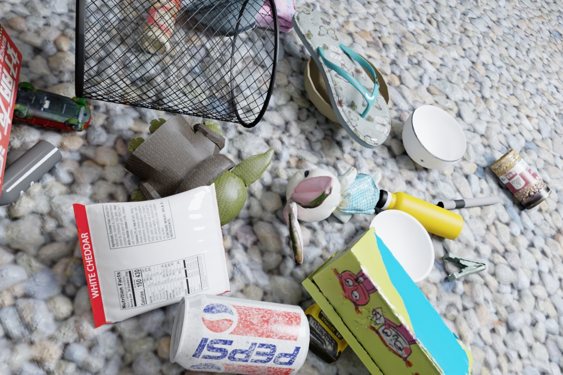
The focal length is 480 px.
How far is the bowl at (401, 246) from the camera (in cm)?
69.6
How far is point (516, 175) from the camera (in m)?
0.870
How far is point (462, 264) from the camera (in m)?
0.747
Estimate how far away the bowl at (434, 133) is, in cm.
82.5
